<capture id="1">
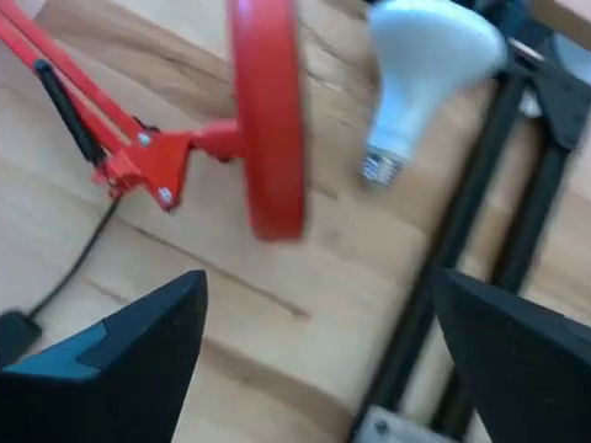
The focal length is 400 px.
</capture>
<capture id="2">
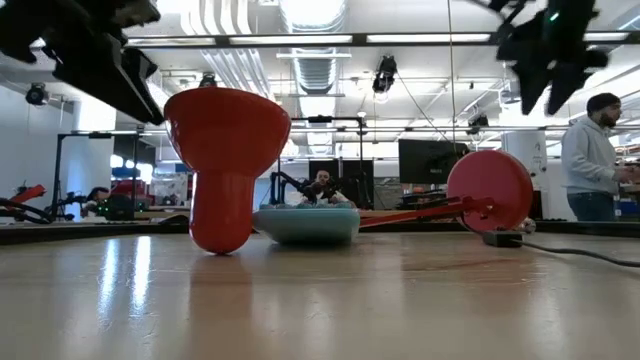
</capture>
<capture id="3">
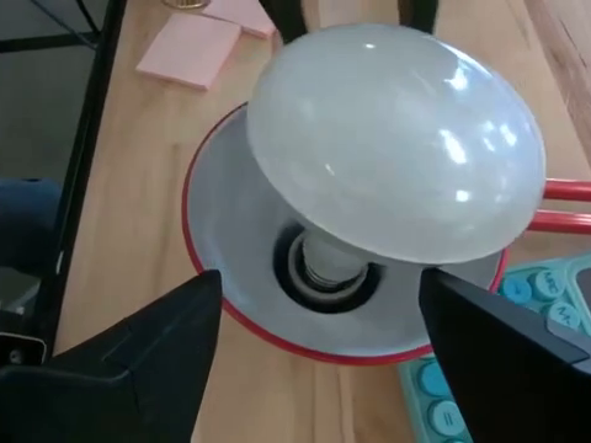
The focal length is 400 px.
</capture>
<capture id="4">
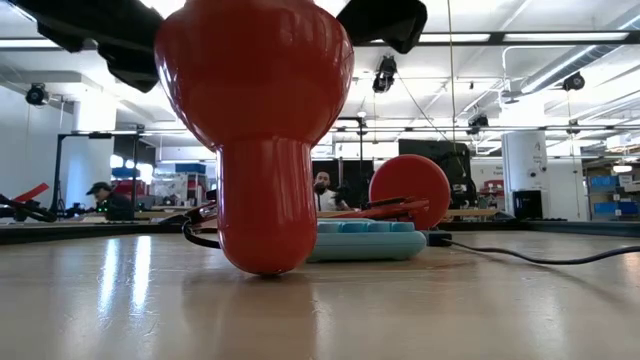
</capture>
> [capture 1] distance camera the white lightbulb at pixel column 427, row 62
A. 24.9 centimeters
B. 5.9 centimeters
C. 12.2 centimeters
A. 24.9 centimeters
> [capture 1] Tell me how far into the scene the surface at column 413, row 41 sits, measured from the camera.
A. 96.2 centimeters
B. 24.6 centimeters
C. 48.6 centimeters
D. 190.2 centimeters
B. 24.6 centimeters
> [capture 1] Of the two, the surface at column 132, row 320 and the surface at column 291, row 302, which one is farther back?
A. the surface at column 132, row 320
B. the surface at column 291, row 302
B. the surface at column 291, row 302
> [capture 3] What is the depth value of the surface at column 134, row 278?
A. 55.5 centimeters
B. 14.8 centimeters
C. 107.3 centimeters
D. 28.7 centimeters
D. 28.7 centimeters
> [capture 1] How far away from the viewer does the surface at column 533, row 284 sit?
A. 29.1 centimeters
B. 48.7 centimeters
A. 29.1 centimeters
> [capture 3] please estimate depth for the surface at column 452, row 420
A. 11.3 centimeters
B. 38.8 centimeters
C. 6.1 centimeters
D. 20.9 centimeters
D. 20.9 centimeters
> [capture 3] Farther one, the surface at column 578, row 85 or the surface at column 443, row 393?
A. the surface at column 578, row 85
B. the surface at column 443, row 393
A. the surface at column 578, row 85
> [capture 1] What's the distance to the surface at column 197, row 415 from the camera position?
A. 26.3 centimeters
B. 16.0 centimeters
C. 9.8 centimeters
A. 26.3 centimeters
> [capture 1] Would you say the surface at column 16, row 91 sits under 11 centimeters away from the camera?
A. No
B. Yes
A. No
